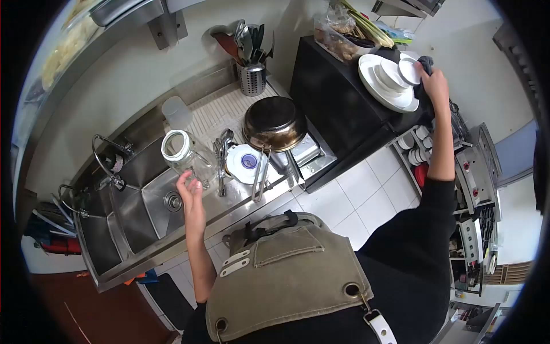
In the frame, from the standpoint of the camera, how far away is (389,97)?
0.403 m

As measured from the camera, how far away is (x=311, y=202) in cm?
144.9

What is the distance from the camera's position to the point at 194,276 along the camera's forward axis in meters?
0.304

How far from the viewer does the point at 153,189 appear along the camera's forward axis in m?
0.852

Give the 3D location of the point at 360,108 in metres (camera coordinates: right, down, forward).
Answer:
(0.343, -0.262, 0.650)

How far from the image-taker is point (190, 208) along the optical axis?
0.993ft

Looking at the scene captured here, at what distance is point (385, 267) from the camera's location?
0.198 m

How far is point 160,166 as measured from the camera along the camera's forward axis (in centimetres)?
81.1

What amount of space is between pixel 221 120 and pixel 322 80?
485 mm

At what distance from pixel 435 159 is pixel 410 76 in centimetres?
19.2

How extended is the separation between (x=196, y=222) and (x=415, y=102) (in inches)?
26.39

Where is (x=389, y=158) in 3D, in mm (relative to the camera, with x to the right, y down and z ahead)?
(1164, -128, 1581)

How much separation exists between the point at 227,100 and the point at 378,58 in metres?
0.661

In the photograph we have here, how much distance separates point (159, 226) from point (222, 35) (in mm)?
999

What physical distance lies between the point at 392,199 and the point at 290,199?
1.049 meters

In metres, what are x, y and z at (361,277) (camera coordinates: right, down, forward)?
(0.115, 0.149, 0.192)

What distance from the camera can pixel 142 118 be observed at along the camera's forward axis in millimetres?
634

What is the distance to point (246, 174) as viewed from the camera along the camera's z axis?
57.1 centimetres
